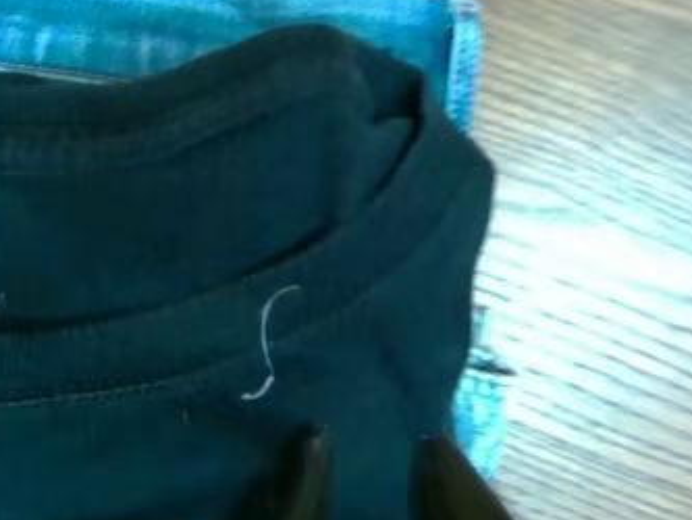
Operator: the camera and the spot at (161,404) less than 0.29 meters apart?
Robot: yes
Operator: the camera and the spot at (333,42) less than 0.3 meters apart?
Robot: yes
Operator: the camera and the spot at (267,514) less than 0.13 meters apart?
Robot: yes
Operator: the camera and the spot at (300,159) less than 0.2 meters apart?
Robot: yes
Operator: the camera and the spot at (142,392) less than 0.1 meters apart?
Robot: no
